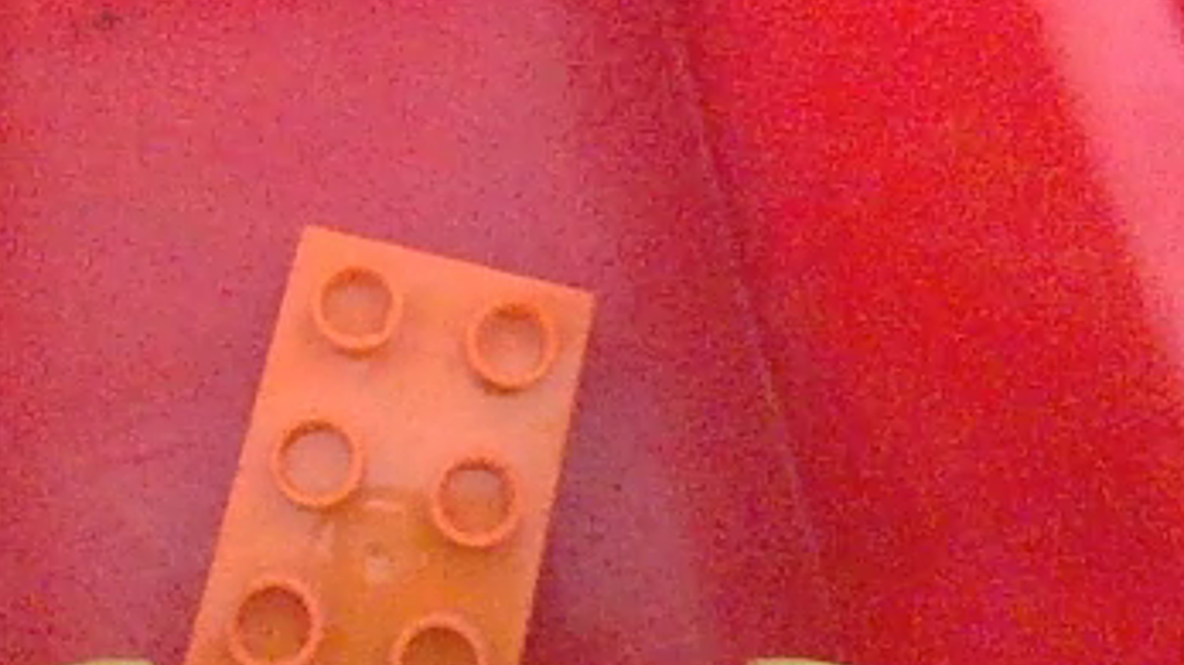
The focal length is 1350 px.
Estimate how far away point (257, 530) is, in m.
0.130
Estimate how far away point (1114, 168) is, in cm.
8.5
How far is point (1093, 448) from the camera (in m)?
0.092
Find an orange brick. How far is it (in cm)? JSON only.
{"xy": [394, 496], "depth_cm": 13.1}
